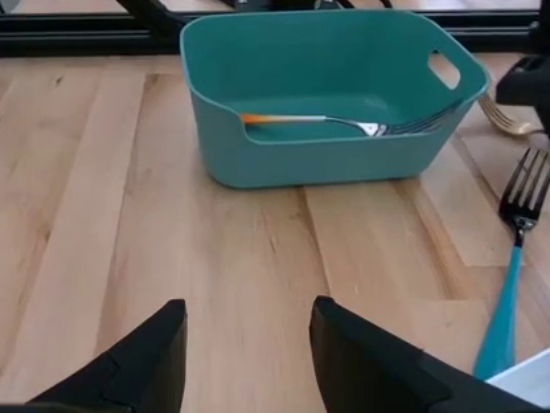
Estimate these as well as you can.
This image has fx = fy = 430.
How much further along its pointing direction must the tool tip go to reach the level of the orange-handled fork at 288,118?
=> 29.7 centimeters
How far away from the fingertips is the gold tines at 496,121?
=> 38.4 centimeters
The orange-handled fork at 288,118 left of the gripper? Write 1 for yes and 0 for no.
=> 0
